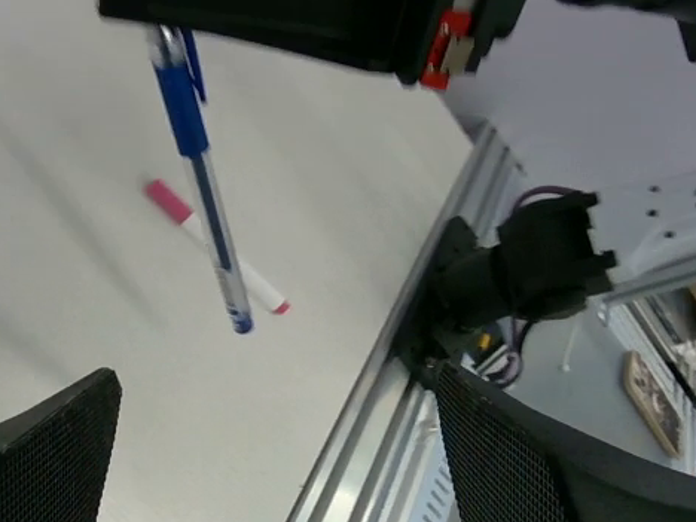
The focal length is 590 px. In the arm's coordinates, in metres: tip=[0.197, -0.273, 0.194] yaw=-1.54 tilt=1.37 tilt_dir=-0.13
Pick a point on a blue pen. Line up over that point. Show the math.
Blue pen: at (174, 58)
Where the gripper would land: (48, 472)
Gap right in the image ≈ -0.037 m, after correcting for the viewing angle (in raw pixels, the point is right of the landing spot)
Gap up in the image ≈ 0.086 m
Image right, in the arm's axes = (cos(yaw), sin(yaw)) = (cos(-1.54), sin(-1.54)) = (0.031, -1.000)
Image up, in the arm's axes = (-sin(yaw), cos(yaw)) = (1.000, 0.031)
Move = gap right · image right + gap up · image up = -0.037 · (0.031, -1.000) + 0.086 · (1.000, 0.031) = (0.085, 0.040) m
New position = tip + move = (0.197, -0.273) + (0.085, 0.040) = (0.282, -0.233) m
Distance to move = √(0.085² + 0.040²) = 0.094 m
Already lined up (within 0.02 m)? 0.094 ≥ 0.02, so no
